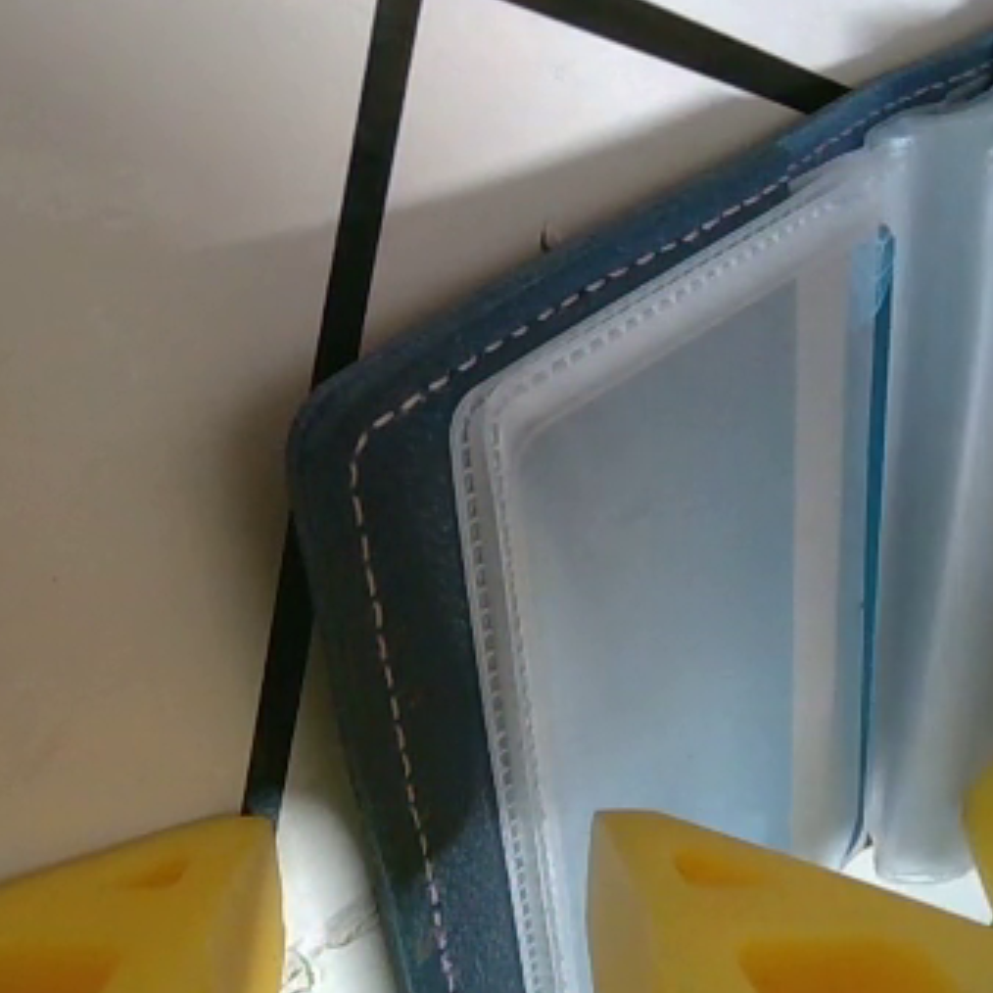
What's the camera depth reading for the card holder at column 615, row 518?
Answer: 10 cm.
Is the card holder at column 615, row 518 right of the gripper or left of it?
Answer: Right.
